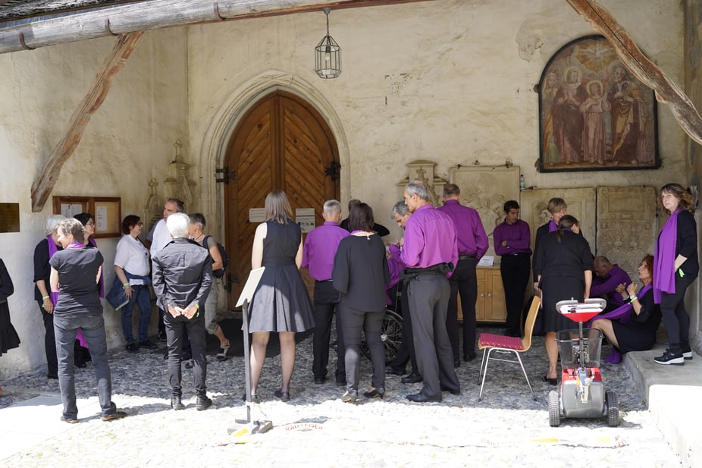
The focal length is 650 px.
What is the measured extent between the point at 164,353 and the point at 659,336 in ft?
18.2

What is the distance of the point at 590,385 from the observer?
4.46 m

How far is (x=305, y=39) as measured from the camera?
9.28 meters

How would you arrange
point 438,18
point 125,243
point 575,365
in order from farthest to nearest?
point 438,18, point 125,243, point 575,365

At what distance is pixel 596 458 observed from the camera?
155 inches

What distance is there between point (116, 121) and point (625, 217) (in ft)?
20.8

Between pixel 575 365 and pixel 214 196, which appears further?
pixel 214 196

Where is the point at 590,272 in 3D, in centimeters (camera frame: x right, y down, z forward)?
(204, 33, 559)

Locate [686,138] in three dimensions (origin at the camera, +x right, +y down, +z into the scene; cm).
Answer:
(409, -116, 796)

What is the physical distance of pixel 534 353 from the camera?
22.9 ft

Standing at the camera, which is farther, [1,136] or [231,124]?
[231,124]

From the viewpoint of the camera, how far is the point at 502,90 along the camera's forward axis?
8.63m

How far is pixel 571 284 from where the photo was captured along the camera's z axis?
5495mm

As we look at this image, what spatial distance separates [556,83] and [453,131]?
4.69 ft

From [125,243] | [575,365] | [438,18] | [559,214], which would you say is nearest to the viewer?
[575,365]

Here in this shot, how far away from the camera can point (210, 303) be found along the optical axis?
6795 mm

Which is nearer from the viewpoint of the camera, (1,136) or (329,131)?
(1,136)

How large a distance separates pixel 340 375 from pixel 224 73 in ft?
18.1

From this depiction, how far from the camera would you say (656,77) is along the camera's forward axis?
4980mm

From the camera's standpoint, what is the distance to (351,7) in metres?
8.70

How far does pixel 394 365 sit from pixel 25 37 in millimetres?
4291

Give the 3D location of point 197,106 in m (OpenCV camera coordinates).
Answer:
(-2.27, -1.89, 9.69)

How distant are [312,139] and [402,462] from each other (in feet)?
20.8
